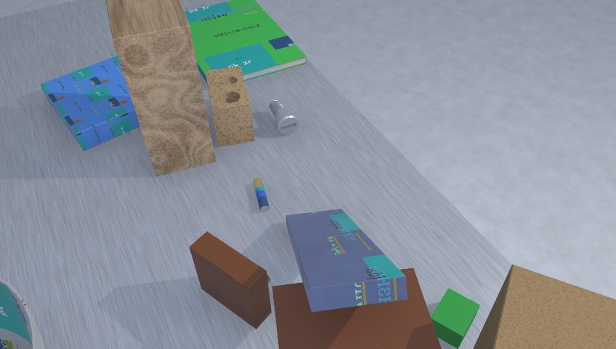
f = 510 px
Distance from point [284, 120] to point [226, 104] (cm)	7.5 centimetres
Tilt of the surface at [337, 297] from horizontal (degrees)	52 deg
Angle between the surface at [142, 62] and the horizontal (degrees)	90 deg
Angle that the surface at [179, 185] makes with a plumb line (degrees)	90 deg
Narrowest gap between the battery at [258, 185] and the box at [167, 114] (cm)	6.2 centimetres
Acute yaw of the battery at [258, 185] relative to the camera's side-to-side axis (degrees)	76 deg
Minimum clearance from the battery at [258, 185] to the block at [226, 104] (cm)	7.3 centimetres
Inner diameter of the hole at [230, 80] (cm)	1.6 centimetres
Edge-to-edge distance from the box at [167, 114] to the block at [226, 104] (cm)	0.9 centimetres
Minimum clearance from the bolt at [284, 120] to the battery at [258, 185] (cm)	8.0 centimetres
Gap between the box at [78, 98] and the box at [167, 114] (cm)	1.1 centimetres
